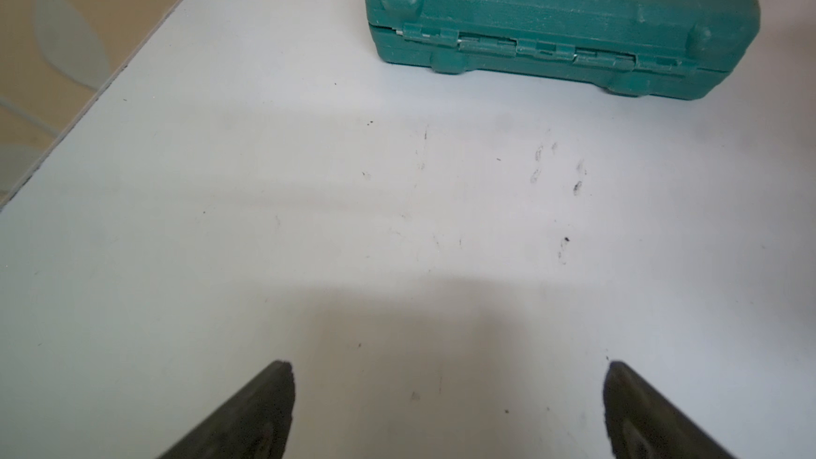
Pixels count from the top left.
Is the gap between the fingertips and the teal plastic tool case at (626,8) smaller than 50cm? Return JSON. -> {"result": true}
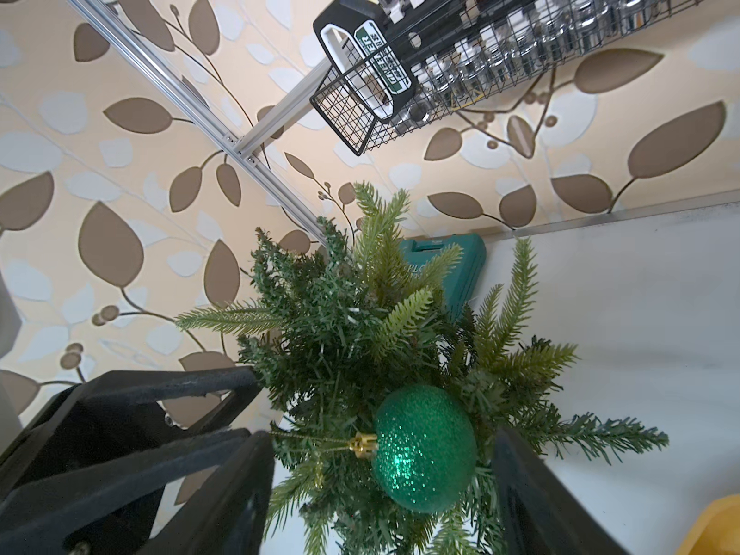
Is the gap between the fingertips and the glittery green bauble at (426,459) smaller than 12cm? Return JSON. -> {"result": true}
